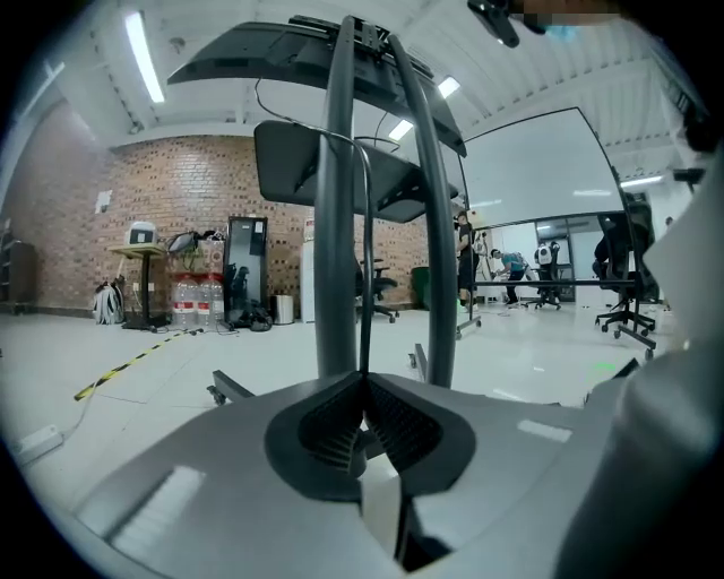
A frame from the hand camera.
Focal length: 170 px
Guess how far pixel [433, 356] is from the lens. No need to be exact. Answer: 11 inches
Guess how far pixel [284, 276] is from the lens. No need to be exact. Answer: 76 inches
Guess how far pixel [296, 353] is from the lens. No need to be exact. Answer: 35 inches
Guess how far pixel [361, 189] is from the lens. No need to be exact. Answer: 16 inches
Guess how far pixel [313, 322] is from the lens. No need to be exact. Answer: 67 inches
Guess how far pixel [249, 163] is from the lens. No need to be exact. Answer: 66 inches
